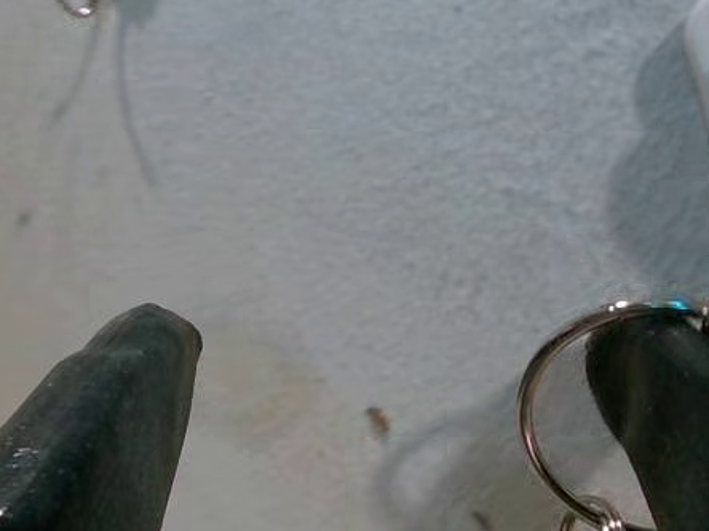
Work out which of the point at x=671, y=370 and the point at x=452, y=265 is closer to the camera. Use a full sentence. In the depth comparison of the point at x=671, y=370 and the point at x=452, y=265, the closer one is the point at x=671, y=370.
What's the depth of the point at x=617, y=380 in this frame? Use a full sentence. The distance from the camera to the point at x=617, y=380 comes out to 97 millimetres.
From the camera, how far is the point at x=63, y=161? Use a full sentence. From where the picture was taken, the point at x=63, y=161 is about 266 millimetres away.
